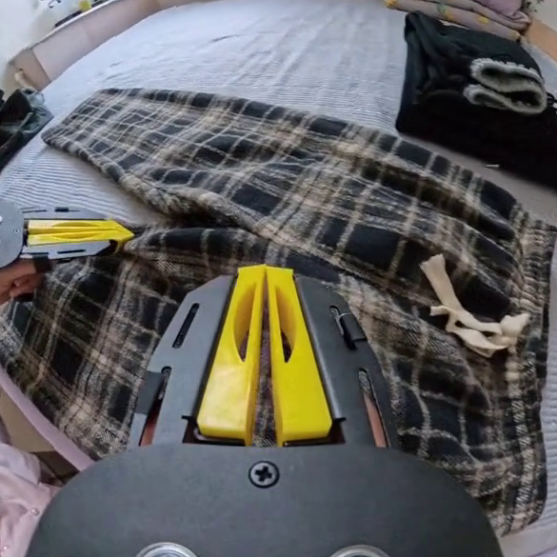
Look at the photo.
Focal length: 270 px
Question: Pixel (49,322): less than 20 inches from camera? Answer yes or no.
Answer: yes

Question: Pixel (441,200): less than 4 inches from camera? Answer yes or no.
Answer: no

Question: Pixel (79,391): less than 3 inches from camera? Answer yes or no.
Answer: no

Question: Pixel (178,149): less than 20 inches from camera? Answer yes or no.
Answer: yes

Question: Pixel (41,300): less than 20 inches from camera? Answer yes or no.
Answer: yes

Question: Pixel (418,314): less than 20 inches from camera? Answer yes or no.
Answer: yes

